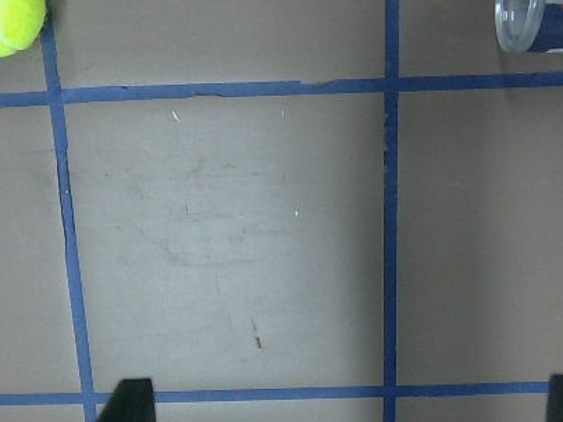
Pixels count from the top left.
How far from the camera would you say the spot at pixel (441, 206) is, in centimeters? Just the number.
47.7
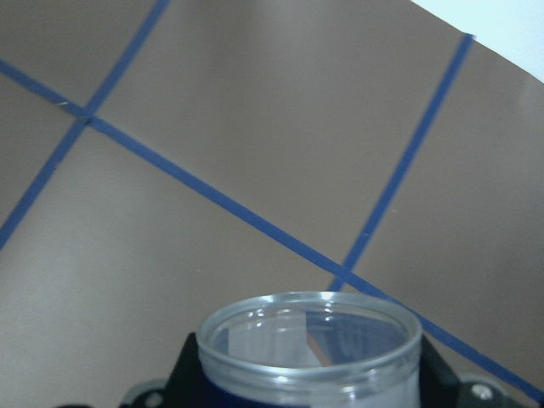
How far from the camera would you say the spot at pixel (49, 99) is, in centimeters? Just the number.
31.8
